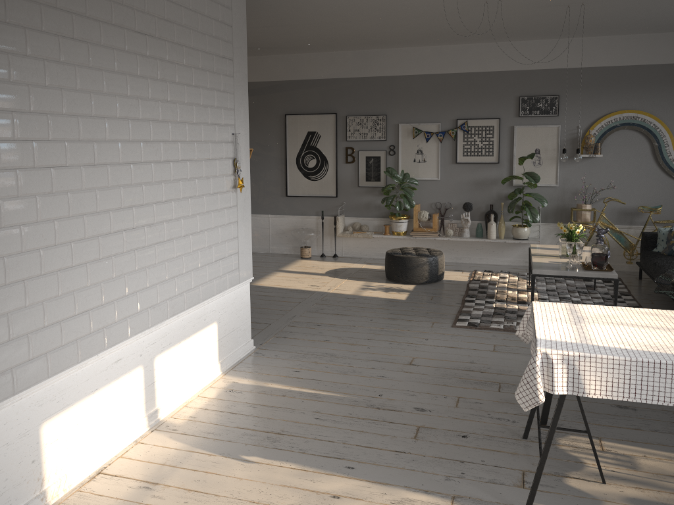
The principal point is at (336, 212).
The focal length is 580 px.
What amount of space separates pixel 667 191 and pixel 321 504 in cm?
649

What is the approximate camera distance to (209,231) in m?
4.02

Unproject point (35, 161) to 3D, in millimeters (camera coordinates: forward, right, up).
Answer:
(2557, -1325, 226)

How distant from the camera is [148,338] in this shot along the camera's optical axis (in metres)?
3.42

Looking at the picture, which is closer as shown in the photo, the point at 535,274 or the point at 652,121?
the point at 535,274

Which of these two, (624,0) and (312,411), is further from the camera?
(624,0)

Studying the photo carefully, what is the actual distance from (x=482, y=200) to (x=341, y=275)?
2.25 m

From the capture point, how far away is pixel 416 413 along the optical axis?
11.8ft

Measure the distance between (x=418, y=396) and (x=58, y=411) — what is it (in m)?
2.16

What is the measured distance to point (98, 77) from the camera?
2.92m

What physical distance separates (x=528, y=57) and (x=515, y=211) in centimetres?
203

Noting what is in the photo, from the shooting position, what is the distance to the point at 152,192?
3.37 metres

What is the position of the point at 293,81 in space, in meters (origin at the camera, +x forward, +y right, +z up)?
(8.64, -0.64, 1.94)

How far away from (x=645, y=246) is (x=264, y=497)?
585cm

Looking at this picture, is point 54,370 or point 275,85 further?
point 275,85

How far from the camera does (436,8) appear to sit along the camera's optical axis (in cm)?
579

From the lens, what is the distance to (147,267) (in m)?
3.36

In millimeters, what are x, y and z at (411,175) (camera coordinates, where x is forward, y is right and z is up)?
(8261, 1050, 523)

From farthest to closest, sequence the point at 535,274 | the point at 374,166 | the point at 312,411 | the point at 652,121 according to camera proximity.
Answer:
1. the point at 374,166
2. the point at 652,121
3. the point at 535,274
4. the point at 312,411

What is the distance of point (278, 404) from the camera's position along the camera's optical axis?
3.73m

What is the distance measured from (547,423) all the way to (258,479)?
1737 millimetres

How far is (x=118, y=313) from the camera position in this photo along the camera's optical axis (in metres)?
3.12

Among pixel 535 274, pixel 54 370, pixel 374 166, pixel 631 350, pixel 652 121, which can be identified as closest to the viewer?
pixel 631 350
